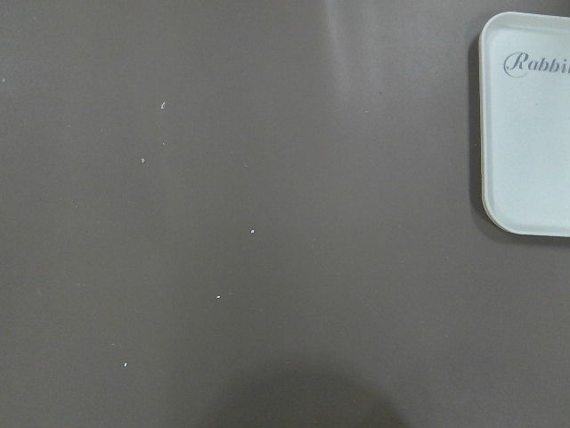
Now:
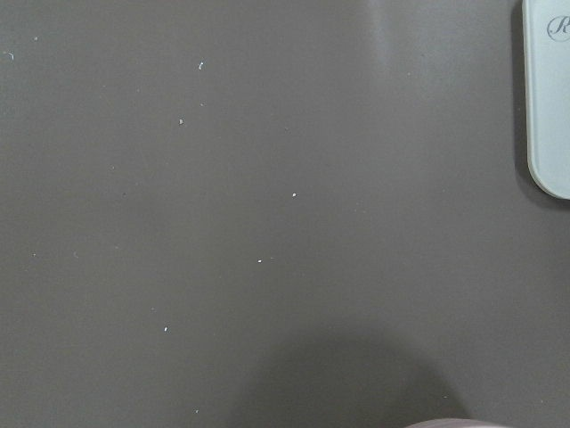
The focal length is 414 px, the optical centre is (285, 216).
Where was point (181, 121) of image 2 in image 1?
[143, 160]
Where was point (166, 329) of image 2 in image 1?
[125, 365]
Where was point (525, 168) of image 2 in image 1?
[479, 204]
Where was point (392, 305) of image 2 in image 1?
[347, 339]
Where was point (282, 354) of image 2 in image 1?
[239, 388]
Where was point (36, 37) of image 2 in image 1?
[2, 79]
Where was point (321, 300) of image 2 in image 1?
[278, 335]
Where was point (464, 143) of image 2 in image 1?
[420, 178]
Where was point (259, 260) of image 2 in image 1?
[218, 296]
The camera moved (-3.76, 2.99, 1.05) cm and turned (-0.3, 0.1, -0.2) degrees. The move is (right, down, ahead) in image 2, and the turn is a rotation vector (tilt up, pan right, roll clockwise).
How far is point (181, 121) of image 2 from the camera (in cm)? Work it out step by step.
Same point in image 1: (143, 160)
Lens distortion: small
With the camera's turn undone = (143, 160) rotated by (0.3, -0.1, 0.2) degrees = (142, 157)
Parallax in x = 142 − 181 = -39 px
Pixels from centre = 142 − 285 = -143 px
Depth = (focal length × move right − pixels from centre × move ahead) ÷ parallax = (414 × (-3.76) − (-143) × 1.05) ÷ (-39) = (-1556.64 − (-150.15)) ÷ (-39) = -1406.49 ÷ (-39) = 36.1 cm
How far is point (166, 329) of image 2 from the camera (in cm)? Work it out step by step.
Same point in image 1: (125, 365)
Lens distortion: small
With the camera's turn undone = (125, 365) rotated by (0.3, -0.1, 0.2) degrees = (124, 362)
Parallax in x = 124 − 166 = -42 px
Pixels from centre = 124 − 285 = -161 px
Depth = (focal length × move right − pixels from centre × move ahead) ÷ parallax = (414 × (-3.76) − (-161) × 1.05) ÷ (-42) = (-1556.64 − (-169.05)) ÷ (-42) = -1387.59 ÷ (-42) = 33.0 cm
